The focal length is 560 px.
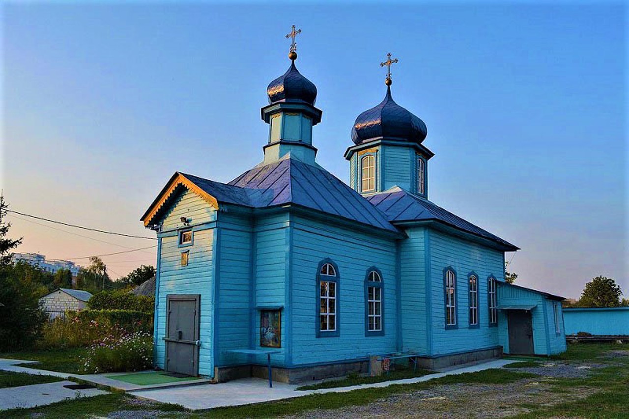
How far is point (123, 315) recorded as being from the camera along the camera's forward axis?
22.6 m

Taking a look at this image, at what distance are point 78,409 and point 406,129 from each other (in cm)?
1478

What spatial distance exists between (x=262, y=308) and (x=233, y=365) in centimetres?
136

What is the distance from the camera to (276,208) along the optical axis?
12445mm

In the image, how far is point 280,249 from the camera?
12.5 meters

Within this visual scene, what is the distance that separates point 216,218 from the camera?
485 inches

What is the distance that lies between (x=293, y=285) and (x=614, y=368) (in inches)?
375

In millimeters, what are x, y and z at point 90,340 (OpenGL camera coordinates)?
(-7913, -4628, -19875)

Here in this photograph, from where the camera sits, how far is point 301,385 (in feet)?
38.0

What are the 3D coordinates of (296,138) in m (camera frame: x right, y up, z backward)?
(-0.53, 2.10, -16.59)

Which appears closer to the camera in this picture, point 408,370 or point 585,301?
point 408,370

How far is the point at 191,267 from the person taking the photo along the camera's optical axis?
509 inches

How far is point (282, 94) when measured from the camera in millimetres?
16812

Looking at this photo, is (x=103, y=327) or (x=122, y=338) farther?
(x=103, y=327)

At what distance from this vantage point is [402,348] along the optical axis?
1566 cm

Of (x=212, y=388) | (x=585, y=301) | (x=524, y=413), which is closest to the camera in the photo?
(x=524, y=413)

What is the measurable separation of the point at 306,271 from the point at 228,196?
2.45 m

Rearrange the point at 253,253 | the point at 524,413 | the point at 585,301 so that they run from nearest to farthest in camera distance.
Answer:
the point at 524,413
the point at 253,253
the point at 585,301

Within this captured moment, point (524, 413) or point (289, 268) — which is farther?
point (289, 268)

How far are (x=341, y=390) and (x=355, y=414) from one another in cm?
244

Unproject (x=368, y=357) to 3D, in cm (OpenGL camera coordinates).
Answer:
(136, -374, -1421)

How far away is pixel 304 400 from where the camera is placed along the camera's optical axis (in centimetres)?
974

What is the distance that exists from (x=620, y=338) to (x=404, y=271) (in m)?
17.8
